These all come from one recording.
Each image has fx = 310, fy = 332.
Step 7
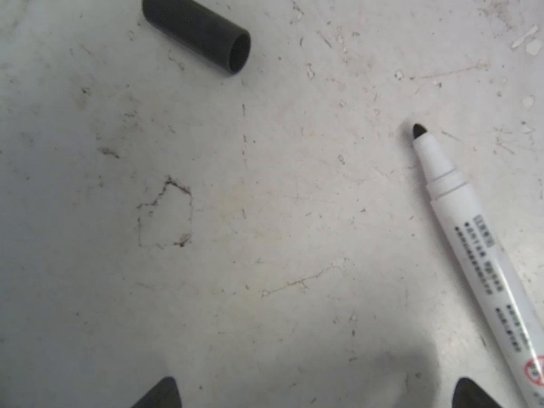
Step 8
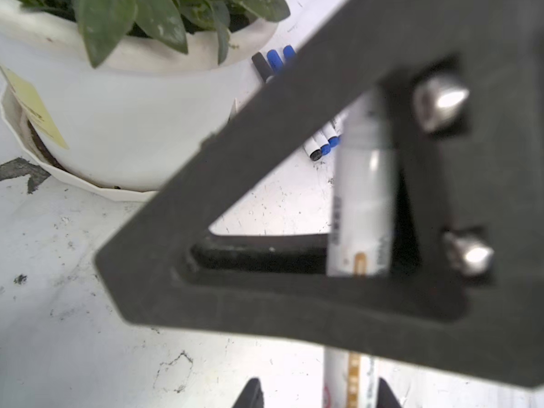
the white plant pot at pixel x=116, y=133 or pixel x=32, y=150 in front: The white plant pot at pixel x=116, y=133
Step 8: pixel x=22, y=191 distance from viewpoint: 24.1 centimetres
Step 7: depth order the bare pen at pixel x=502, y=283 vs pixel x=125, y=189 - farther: Pixel x=125, y=189
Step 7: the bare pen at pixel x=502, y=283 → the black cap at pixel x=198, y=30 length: 12.6 centimetres
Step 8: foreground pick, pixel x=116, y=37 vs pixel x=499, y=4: Pixel x=499, y=4
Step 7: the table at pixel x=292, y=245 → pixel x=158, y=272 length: 4.8 centimetres
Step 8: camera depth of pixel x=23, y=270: 21.8 centimetres
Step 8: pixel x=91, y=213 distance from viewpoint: 24.5 centimetres
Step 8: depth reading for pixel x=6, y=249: 22.1 centimetres
